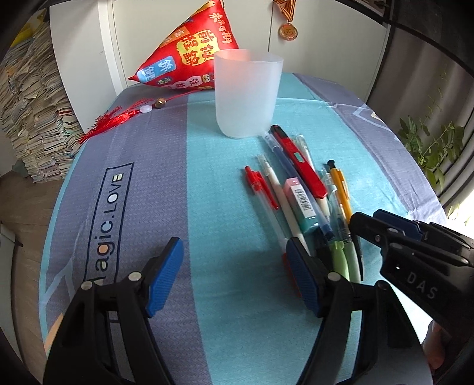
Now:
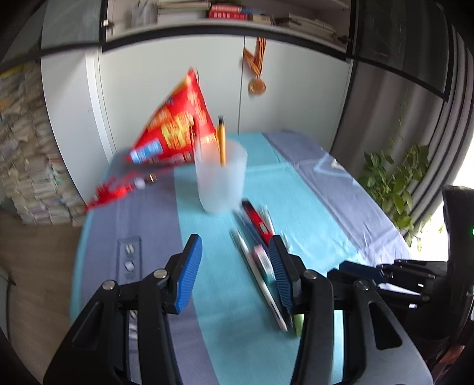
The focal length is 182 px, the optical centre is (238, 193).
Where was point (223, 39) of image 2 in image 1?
out of view
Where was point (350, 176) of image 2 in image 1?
[391, 131]
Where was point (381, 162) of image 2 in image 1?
[417, 131]
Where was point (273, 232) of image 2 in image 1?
[311, 165]
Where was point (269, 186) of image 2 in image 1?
[304, 118]
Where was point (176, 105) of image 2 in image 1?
[195, 23]
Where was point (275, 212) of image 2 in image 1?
[312, 144]
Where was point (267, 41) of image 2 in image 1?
out of view
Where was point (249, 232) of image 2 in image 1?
[280, 163]
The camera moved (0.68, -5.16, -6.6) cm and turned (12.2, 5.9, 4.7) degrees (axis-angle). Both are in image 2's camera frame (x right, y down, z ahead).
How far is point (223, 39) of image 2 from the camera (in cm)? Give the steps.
In image 1: out of view, so can't triangulate
Estimated depth ≈ 44.6 cm
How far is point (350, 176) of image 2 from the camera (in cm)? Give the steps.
In image 1: (391, 131)
Lens distortion: too large to triangulate
Estimated depth ≈ 38.6 cm
